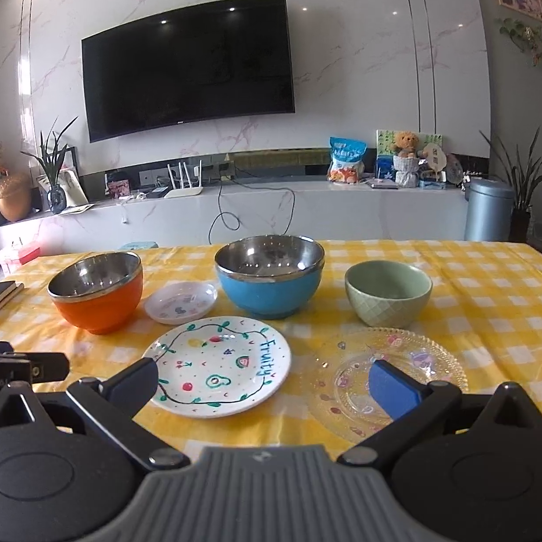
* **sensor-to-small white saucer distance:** 0.422 m
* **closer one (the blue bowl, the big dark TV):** The blue bowl
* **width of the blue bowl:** 0.110 m
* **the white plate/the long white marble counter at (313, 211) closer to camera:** The white plate
